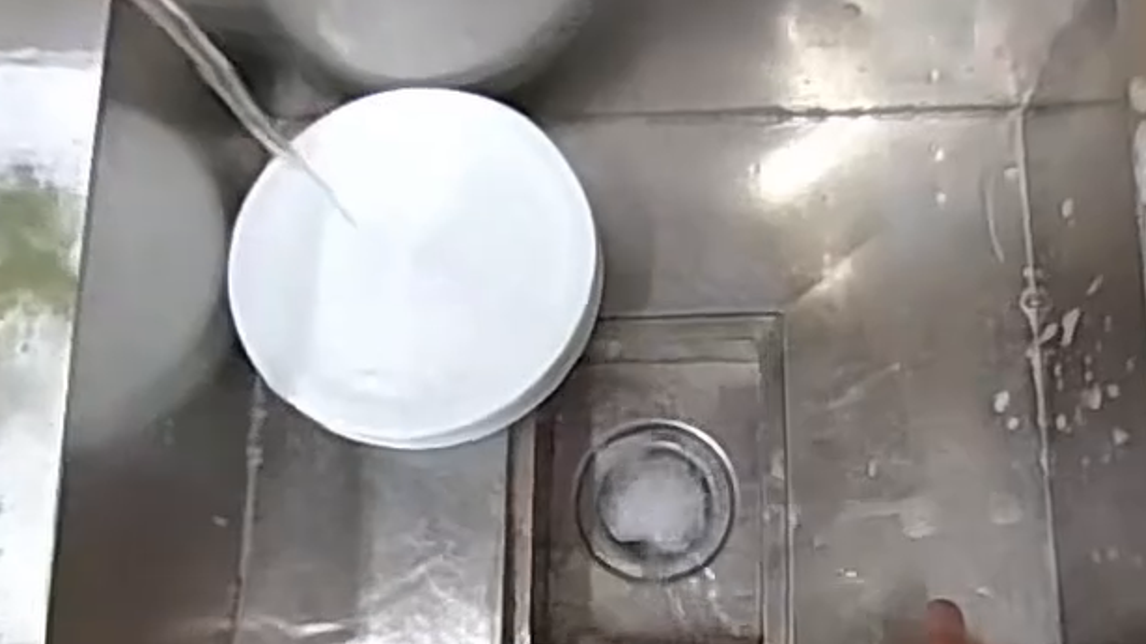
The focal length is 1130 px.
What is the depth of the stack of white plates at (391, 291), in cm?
74.2
